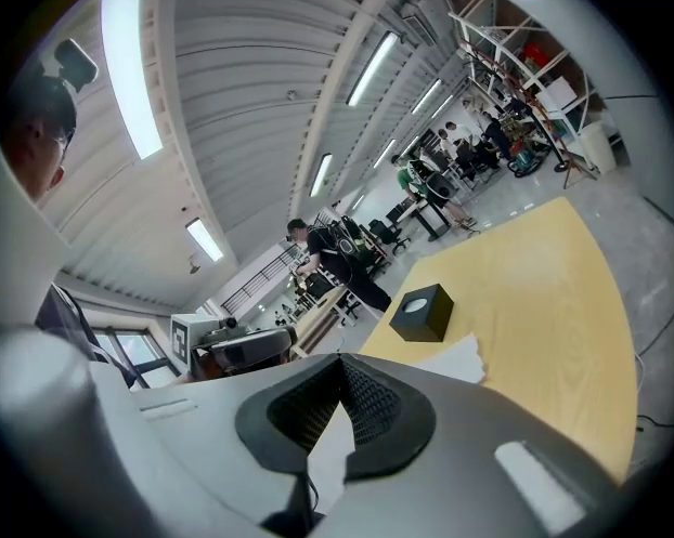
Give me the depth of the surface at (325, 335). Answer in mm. ~3497 mm
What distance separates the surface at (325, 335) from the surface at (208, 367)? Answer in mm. ~3600 mm
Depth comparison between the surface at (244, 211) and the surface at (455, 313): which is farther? the surface at (244, 211)
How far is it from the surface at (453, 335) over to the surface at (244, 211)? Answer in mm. ~3309 mm
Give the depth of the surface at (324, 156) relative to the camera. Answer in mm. ~2646 mm
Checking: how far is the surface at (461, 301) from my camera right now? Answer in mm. ~330 mm
